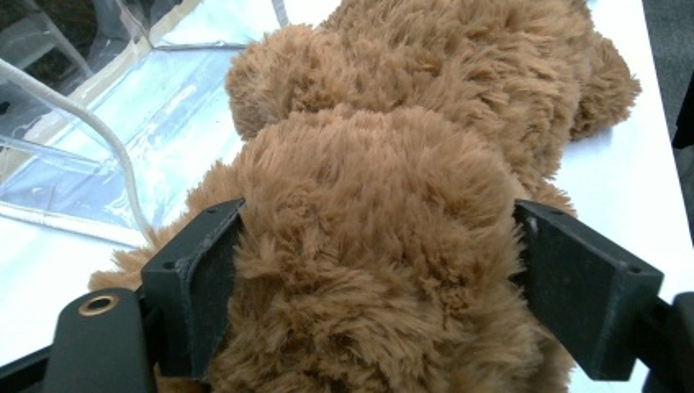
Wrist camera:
The spot at pixel (202, 352) — depth?
0.069m
The spot at pixel (478, 158) — depth?
0.091m
The spot at pixel (67, 221) — depth?
0.273m
